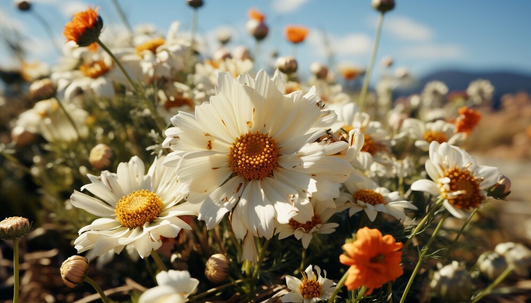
Query: Ignore everything else; how wide is the yellow flower center @ (254, 156)?
Result: 0.022 m.
Query: Ignore everything else; how wide is the orange flower @ (371, 260)?
Result: 0.025 m.
Query: How far apart, point to point, are the yellow flower center @ (254, 156) and the small white flower @ (456, 178)?
Result: 0.090 m.
